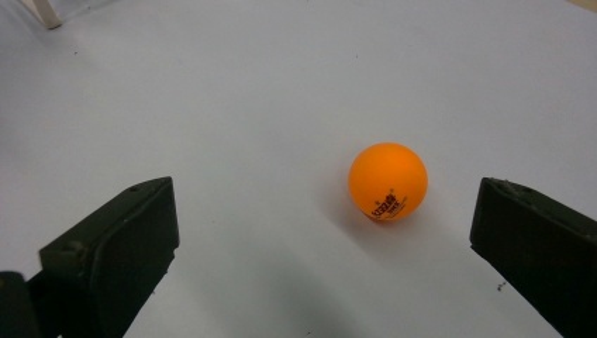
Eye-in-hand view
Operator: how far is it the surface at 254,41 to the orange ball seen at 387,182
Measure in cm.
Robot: 16.4
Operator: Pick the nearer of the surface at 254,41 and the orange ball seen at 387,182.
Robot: orange ball seen at 387,182
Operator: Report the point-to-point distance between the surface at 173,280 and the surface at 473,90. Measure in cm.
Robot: 23.2
